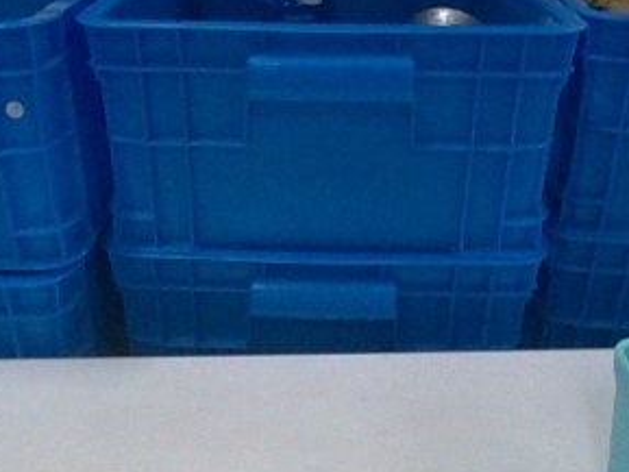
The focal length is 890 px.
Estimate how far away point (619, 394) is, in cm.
41.4
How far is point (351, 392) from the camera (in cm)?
56.1
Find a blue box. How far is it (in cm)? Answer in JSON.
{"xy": [368, 131], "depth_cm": 57.1}
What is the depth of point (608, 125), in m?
0.611
